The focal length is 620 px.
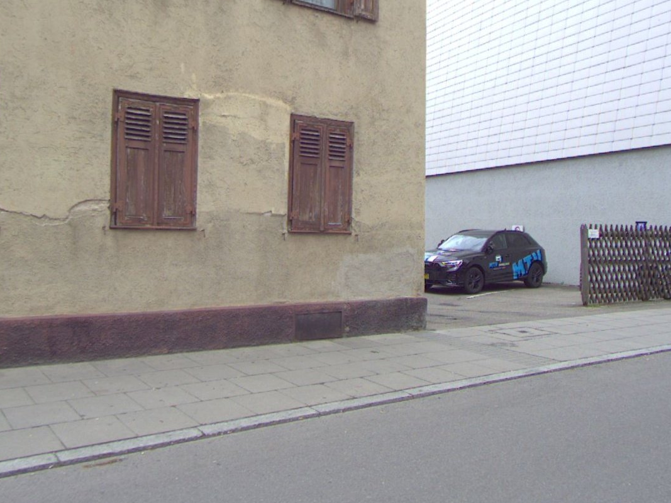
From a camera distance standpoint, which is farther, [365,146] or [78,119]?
[365,146]

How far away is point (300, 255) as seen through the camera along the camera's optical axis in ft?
25.5

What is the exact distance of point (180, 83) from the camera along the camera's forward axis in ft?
21.7

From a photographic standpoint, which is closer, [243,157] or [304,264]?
[243,157]

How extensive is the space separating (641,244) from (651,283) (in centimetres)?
94

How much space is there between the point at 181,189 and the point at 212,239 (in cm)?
67

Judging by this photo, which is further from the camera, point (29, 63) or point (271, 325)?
point (271, 325)

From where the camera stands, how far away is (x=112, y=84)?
20.1 feet

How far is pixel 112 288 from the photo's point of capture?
248 inches

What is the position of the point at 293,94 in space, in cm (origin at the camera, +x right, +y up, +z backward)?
(-53, 186, -756)

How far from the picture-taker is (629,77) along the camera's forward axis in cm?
1703

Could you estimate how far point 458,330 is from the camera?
9.00 metres

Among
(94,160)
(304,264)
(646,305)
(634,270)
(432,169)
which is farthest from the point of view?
(432,169)

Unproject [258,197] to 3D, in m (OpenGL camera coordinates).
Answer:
(-0.93, 0.62, -7.31)

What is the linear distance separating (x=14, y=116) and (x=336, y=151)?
12.9 feet

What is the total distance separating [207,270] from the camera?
6983mm

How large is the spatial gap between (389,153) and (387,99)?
0.71 metres

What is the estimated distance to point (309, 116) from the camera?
25.3 feet

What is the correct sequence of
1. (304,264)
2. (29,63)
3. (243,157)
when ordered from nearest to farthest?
(29,63) → (243,157) → (304,264)

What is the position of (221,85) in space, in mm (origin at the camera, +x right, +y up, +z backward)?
(-1309, 1824, -6903)

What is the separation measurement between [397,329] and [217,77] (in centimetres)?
410

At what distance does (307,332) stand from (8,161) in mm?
3980

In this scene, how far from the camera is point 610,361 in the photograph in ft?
24.8
